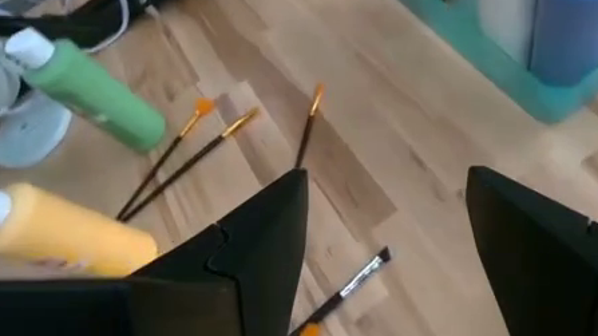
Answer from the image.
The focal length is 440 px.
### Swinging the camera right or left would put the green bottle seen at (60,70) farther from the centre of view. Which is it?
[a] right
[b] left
a

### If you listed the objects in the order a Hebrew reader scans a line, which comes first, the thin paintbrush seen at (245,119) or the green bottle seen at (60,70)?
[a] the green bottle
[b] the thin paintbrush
b

